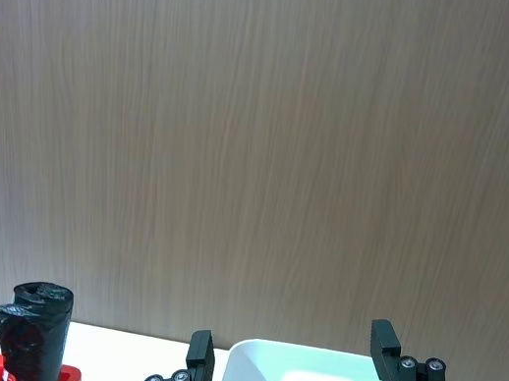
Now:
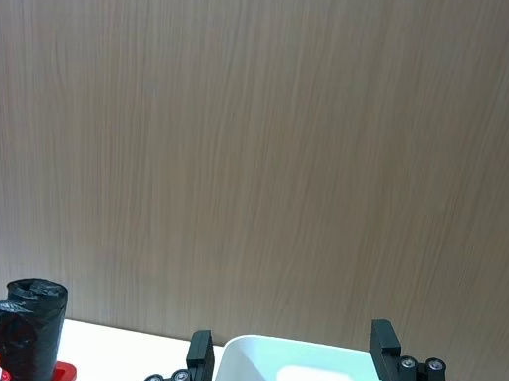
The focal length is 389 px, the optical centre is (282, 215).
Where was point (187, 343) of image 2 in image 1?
[188, 344]
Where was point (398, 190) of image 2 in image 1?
[403, 196]
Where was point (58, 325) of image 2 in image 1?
[64, 329]
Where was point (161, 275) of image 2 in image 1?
[165, 278]
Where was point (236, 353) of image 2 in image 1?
[241, 358]
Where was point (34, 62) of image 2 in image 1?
[41, 65]
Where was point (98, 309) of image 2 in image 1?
[102, 311]
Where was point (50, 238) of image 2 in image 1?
[55, 240]
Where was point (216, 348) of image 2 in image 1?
[220, 350]
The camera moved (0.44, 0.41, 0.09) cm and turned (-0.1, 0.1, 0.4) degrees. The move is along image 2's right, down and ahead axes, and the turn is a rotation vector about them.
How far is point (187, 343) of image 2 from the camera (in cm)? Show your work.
Match in image 1: (188, 344)
Lens distortion: small
Corrected for the turn = (188, 344) rotated by (0.1, -0.1, -0.4) degrees = (188, 344)
Parallax in x = 188 - 187 = 1 px, too small to triangulate
Estimated depth ~ 53.4 cm
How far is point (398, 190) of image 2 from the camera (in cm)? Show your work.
Match in image 1: (403, 196)
Lens distortion: small
Corrected for the turn = (403, 196) rotated by (0.1, -0.1, -0.4) degrees = (402, 194)
Parallax in x = 402 - 398 = 4 px, too small to triangulate
Estimated depth ~ 43.2 cm
